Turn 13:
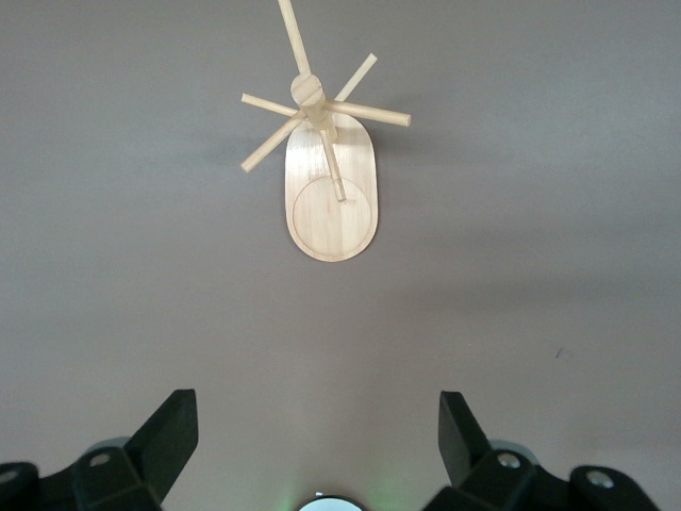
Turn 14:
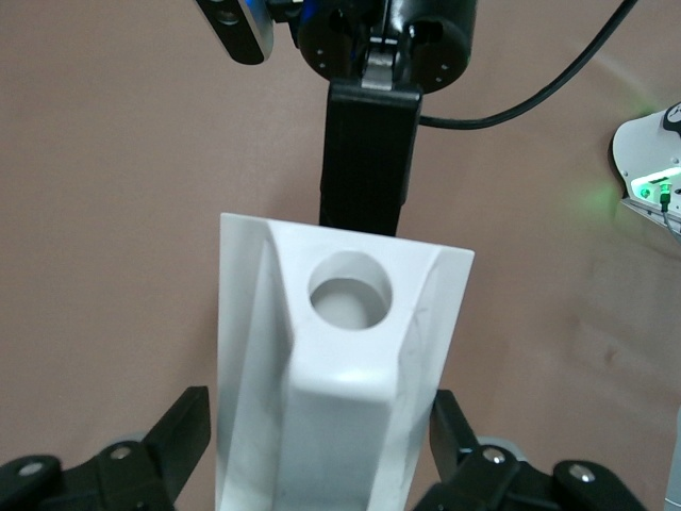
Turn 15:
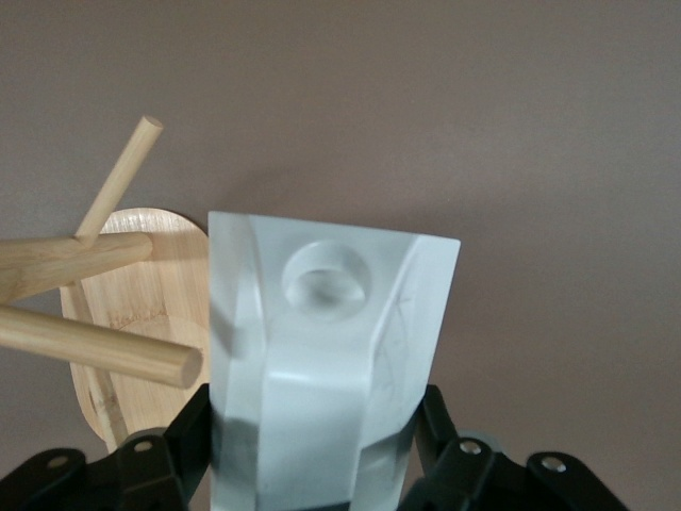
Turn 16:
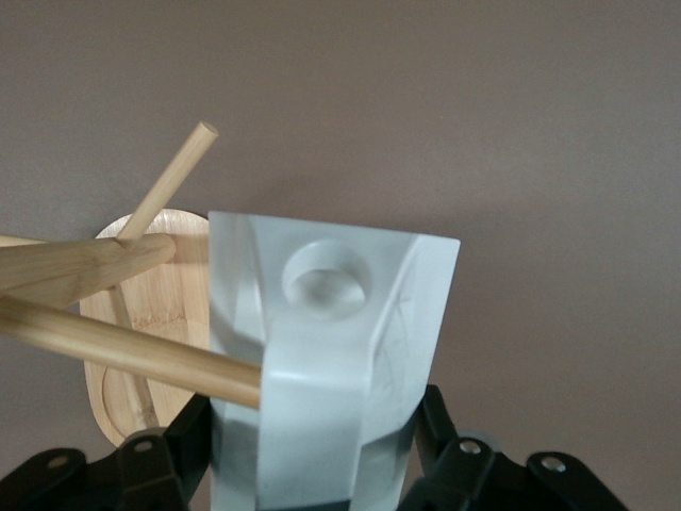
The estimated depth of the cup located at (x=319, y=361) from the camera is 9.9 cm.
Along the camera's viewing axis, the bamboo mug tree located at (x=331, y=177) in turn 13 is 60.9 cm out.
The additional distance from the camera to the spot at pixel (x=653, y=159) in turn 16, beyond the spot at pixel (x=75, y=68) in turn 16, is 13.1 cm.
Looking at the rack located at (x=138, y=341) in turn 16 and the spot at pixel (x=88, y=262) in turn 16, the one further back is the spot at pixel (x=88, y=262) in turn 16.
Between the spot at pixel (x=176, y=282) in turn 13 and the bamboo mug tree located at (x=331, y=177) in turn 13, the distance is 29.7 cm.
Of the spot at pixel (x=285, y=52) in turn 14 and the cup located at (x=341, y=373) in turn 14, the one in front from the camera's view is the cup located at (x=341, y=373) in turn 14.
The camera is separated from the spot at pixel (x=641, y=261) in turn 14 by 72.5 cm.
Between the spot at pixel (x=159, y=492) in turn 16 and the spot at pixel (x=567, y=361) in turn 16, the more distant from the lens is the spot at pixel (x=567, y=361) in turn 16.
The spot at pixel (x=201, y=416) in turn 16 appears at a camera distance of 13.4 cm.
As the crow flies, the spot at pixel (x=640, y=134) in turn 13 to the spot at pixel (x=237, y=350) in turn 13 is 69.4 cm.
